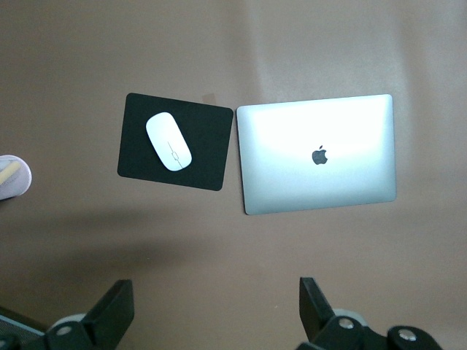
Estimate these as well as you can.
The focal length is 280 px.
What forward distance along the tool axis separates the fingertips from the laptop, in mm?
392 millimetres.

Give the horizontal offset in the image from the fingertips to the laptop. [mm]
Right: 173 millimetres.

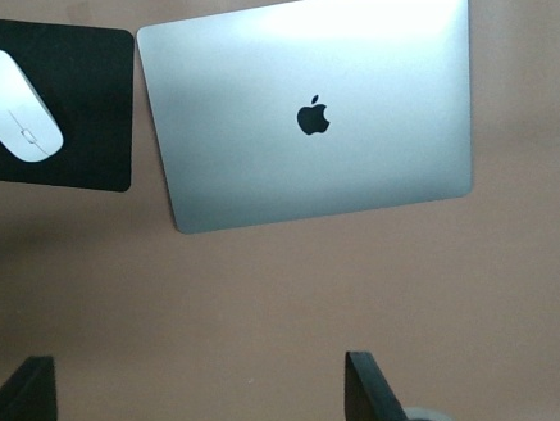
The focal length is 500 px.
What forward distance along the tool axis separates the fingertips from the laptop, in mm?
323 millimetres.

Give the horizontal offset in the image from the fingertips to the laptop. [mm]
Right: 95 millimetres.

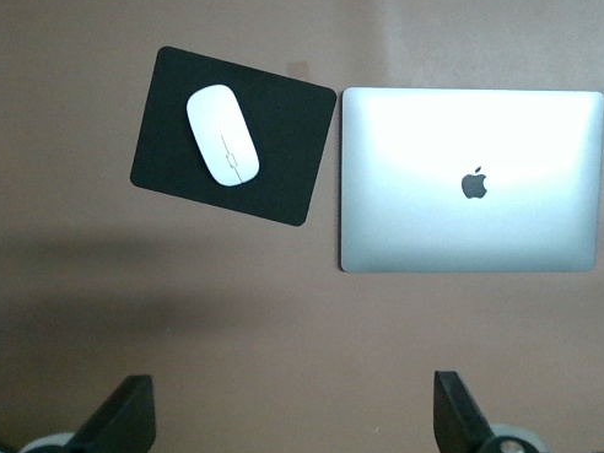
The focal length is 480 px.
What forward distance along the tool axis separates the fingertips from the laptop, in mm?
390 millimetres.

Give the horizontal offset in the image from the fingertips to the laptop. [mm]
Right: 170 millimetres.

